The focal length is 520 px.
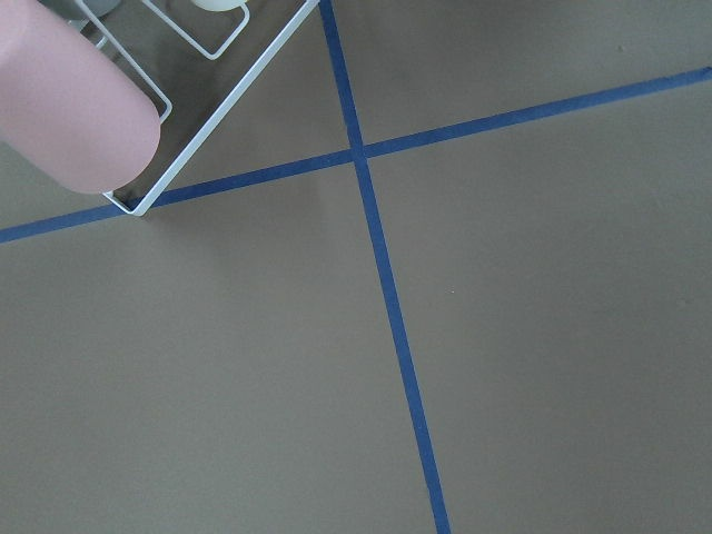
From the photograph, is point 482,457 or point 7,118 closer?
point 7,118

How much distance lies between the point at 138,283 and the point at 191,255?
0.045 metres

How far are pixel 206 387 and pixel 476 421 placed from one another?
0.653 feet

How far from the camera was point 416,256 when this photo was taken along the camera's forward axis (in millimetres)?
380

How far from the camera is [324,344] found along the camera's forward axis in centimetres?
38.0

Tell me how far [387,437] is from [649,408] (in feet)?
0.622

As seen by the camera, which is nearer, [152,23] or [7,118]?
[7,118]

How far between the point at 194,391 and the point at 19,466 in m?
0.144

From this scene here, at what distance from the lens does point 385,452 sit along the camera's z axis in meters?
0.377

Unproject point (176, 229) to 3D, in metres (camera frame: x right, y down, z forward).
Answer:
(-0.134, -0.030, 0.385)

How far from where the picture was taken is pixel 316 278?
38.1cm

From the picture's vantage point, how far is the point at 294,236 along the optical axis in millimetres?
383

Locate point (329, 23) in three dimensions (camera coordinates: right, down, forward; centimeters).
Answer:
(-2.0, -18.3, 38.5)

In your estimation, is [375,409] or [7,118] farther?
[375,409]

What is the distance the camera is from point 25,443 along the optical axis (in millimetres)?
384

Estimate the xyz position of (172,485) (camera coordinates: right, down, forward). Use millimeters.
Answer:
(-135, 159, 380)

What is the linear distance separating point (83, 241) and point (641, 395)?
1.392 feet

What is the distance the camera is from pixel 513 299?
377 mm

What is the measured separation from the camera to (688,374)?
0.372m

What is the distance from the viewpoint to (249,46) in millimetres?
385
